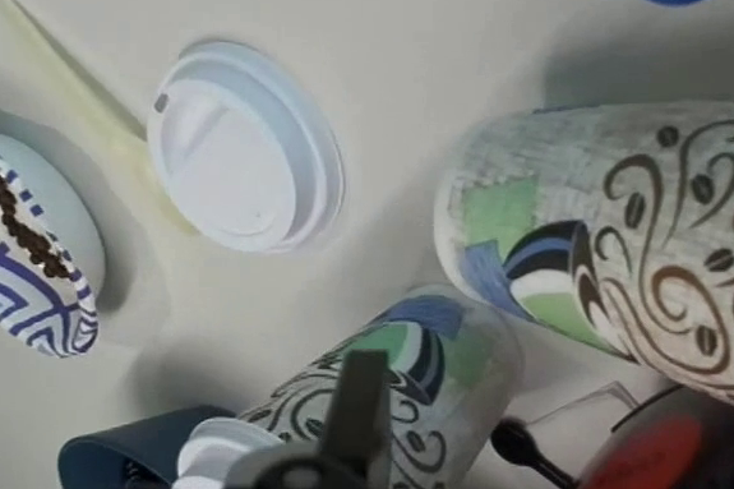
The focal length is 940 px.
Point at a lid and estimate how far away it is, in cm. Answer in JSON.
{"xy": [240, 139], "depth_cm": 36.8}
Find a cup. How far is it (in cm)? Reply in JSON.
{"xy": [695, 229], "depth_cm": 20.7}
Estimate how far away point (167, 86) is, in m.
0.371
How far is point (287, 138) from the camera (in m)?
0.360
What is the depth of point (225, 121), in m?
0.366
